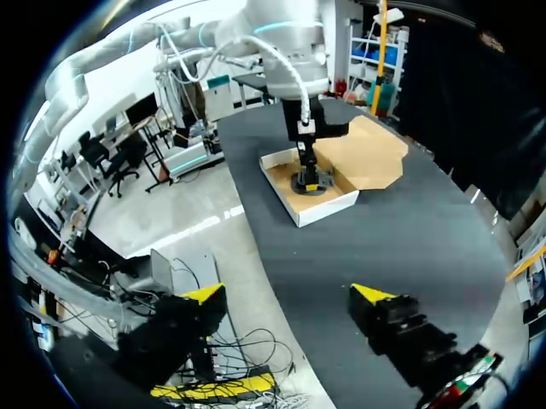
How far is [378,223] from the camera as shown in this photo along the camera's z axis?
1.130 ft

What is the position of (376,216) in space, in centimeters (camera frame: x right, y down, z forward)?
(19.9, -0.3, 35.5)

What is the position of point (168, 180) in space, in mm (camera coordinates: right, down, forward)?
(-1292, -422, 1639)

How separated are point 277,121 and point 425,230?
2.084ft

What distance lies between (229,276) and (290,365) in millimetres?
655

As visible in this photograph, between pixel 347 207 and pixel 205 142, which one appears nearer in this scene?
pixel 347 207

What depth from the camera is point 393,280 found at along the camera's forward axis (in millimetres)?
270

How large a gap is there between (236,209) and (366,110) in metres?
2.420

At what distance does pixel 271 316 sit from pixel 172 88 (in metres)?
2.062

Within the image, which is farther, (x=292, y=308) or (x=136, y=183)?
(x=136, y=183)

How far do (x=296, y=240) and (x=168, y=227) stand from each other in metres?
1.405

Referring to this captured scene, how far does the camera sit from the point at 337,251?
0.314 meters

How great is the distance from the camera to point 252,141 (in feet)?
1.819

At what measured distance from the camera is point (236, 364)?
2.171 feet

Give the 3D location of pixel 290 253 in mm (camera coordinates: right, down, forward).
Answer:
(9, 63, 317)

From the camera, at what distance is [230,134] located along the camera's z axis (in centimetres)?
60.1

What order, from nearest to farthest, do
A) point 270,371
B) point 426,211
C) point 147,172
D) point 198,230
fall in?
point 426,211, point 270,371, point 198,230, point 147,172

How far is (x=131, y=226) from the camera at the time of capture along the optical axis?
1.333 meters

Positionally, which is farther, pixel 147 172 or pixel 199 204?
pixel 147 172

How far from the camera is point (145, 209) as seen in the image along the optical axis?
1452 mm

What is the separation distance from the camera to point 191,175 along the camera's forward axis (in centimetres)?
167.6

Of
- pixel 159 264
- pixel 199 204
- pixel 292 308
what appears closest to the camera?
pixel 292 308

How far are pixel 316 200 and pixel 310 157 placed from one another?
11.6 centimetres
